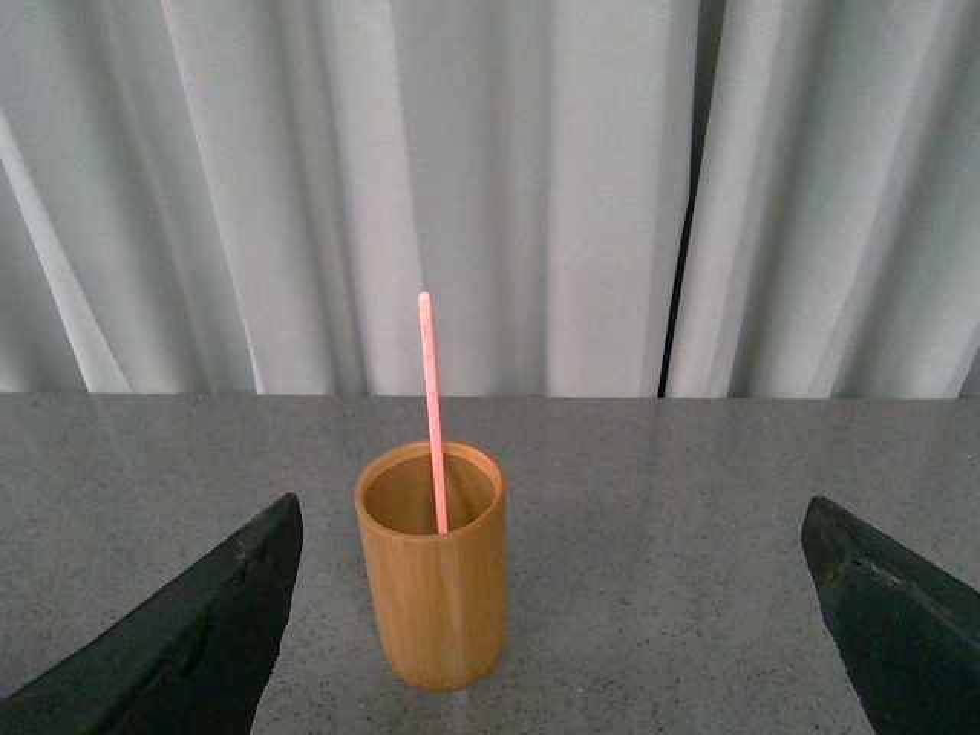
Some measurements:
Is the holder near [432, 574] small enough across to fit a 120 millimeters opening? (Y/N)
Y

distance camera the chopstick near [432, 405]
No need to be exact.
348 millimeters

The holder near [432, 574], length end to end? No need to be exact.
143 millimeters

